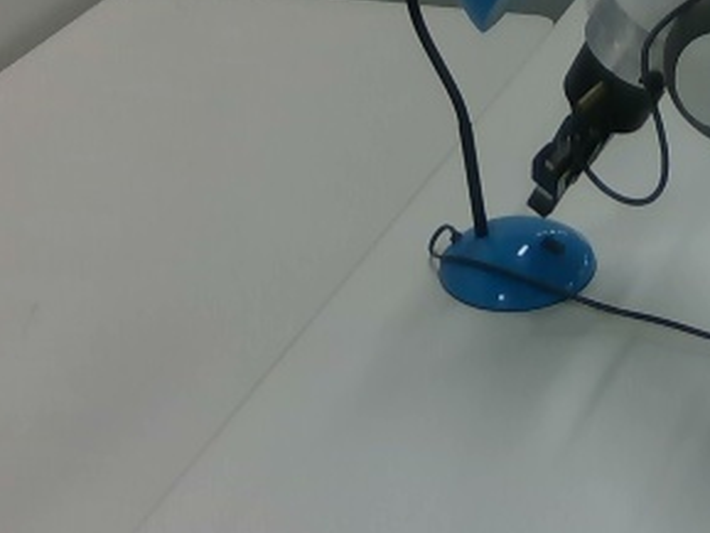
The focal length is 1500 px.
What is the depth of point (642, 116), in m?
1.179
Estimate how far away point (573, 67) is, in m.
1.176
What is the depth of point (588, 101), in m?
1.168
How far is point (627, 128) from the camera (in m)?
1.183
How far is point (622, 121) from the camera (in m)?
1.174
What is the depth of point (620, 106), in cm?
116.1
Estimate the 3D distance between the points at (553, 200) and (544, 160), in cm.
8.8
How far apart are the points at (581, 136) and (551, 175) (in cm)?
3.9
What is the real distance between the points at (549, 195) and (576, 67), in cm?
13.1
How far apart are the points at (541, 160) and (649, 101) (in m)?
0.097
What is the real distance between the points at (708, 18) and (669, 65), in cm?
4.7
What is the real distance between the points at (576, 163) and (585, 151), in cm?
2.3
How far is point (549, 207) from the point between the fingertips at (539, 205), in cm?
1.6
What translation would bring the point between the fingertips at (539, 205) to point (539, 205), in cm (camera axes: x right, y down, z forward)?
0.0, 0.2, -1.7
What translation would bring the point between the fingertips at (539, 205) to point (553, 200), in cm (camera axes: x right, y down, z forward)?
1.2, -0.2, -2.0
